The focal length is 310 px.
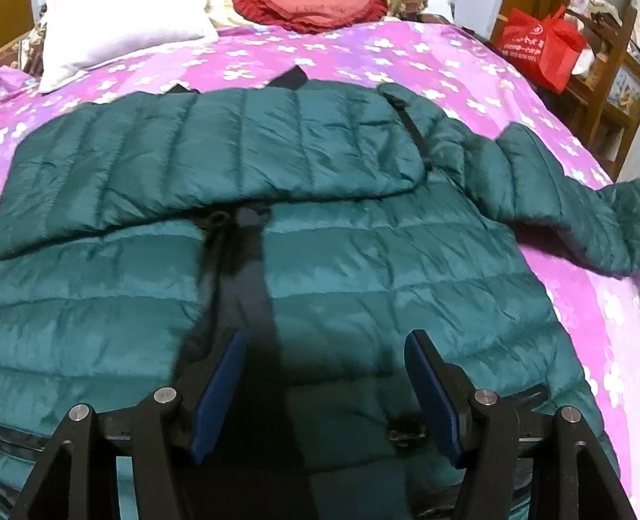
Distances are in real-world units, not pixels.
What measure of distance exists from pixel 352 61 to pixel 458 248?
43.5 cm

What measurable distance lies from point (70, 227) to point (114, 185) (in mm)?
44

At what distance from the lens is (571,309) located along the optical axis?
21.4 cm

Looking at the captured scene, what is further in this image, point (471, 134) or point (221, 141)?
point (471, 134)

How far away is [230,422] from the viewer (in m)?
0.125

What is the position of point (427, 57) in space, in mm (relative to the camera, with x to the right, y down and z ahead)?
(238, -453, 563)

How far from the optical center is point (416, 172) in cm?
22.5

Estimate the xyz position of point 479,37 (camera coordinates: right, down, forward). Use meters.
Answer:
(0.628, -0.883, 0.890)

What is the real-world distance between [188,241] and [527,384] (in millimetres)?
230

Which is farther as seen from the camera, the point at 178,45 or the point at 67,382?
the point at 178,45

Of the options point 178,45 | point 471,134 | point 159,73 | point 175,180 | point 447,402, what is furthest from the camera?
point 178,45

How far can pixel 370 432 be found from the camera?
12.8 centimetres

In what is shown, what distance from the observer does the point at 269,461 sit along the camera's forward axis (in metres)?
0.116

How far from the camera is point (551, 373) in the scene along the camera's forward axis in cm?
15.2

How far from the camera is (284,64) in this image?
0.430 metres

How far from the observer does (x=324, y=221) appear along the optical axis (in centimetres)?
20.6

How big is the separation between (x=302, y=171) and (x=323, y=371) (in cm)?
13.0

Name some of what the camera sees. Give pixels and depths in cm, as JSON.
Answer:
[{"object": "bed", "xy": [454, 66], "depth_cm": 54.4}]
